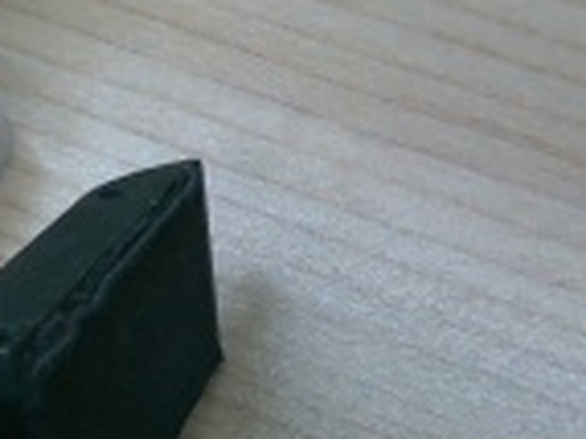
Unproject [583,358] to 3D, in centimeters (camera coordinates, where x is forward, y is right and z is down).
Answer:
(9.9, 3.3, 1.6)

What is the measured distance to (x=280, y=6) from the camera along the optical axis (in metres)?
0.124

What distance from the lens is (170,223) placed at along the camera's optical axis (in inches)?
3.29

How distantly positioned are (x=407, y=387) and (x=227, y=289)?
0.081ft

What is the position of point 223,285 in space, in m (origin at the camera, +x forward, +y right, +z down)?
(0.111, -0.008, 0.008)

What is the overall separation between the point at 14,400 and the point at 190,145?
59 mm

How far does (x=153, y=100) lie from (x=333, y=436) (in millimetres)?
50

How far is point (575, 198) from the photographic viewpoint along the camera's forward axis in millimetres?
106

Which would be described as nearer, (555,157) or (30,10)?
(555,157)

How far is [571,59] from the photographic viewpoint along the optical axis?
4.45 inches

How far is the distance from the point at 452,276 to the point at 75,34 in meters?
0.062

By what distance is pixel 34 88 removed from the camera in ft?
0.414

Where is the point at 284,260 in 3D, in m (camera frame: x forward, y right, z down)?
(0.111, 0.000, 0.005)

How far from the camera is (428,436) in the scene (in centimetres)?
9.9

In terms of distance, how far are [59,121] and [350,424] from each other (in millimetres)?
56

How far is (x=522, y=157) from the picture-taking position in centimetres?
10.9

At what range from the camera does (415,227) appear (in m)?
0.109

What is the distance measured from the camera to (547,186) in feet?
0.352

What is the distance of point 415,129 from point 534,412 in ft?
0.126
